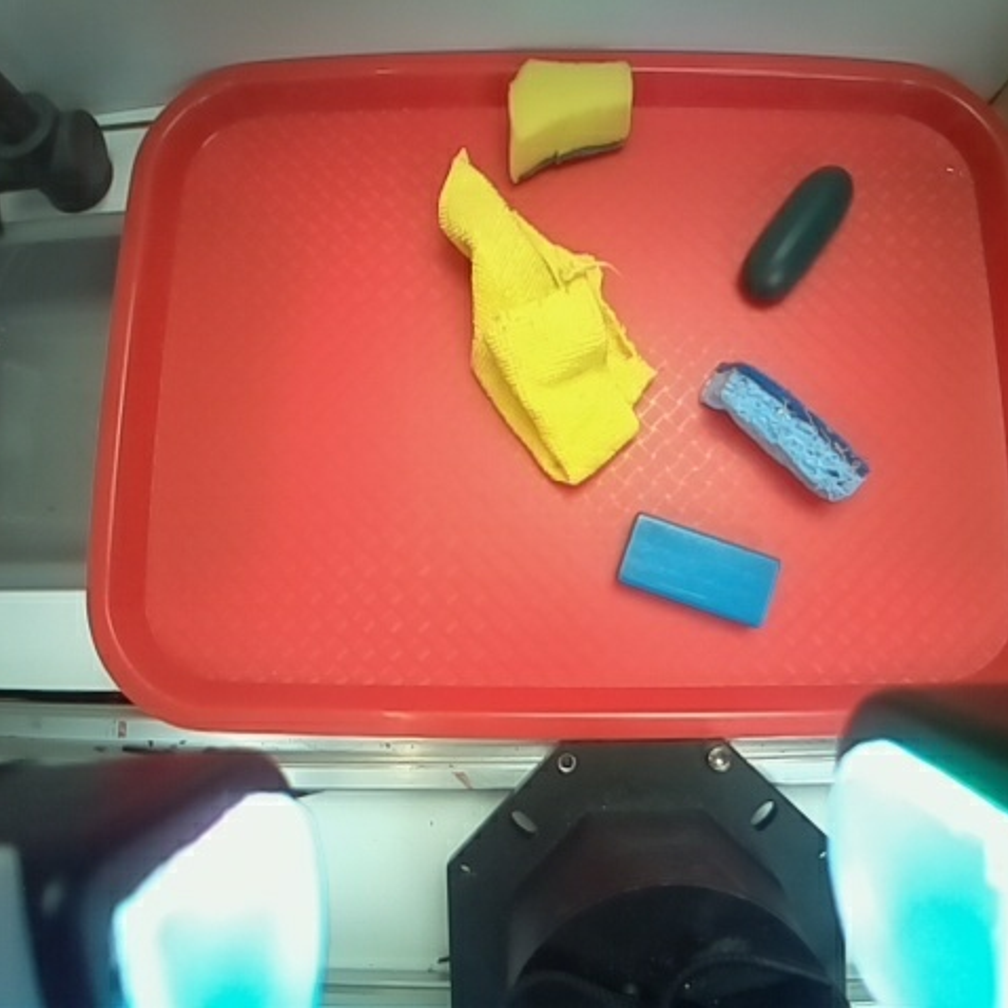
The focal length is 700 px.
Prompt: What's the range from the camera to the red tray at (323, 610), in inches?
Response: Roughly 11.2 inches

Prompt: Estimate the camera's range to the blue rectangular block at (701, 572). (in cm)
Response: Roughly 27.9 centimetres

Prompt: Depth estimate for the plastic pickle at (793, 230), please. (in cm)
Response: Roughly 29.1 centimetres

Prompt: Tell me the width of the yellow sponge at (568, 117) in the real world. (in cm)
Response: Roughly 5.3 centimetres

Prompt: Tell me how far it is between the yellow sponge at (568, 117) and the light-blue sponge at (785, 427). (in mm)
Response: Roughly 162 millimetres

